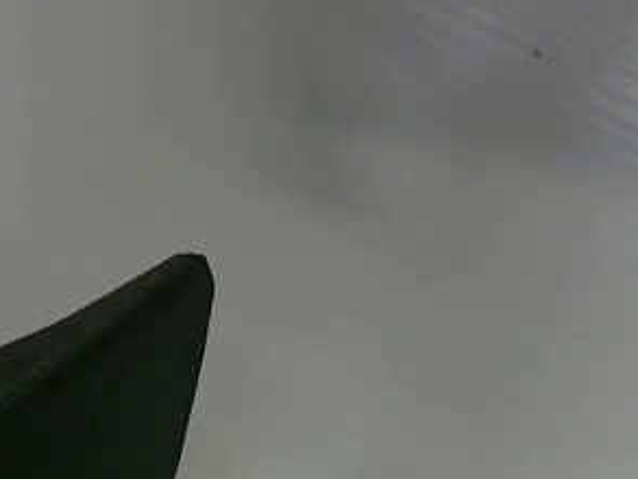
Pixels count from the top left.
Q1. How far does the spot at pixel column 397, row 236 lie from the point of view of this shot?
A1. ~233 millimeters

Q2. How far is the spot at pixel column 397, row 236 away from the spot at pixel column 617, row 116?
A2. ~70 millimeters

Q3. Would the spot at pixel column 186, row 220 be more than 400 millimeters from the camera in this shot? Return a boolean.
A3. False

Q4. Which is farther away in this picture, the spot at pixel column 545, row 436 or the spot at pixel column 617, row 116?
A4. The spot at pixel column 545, row 436

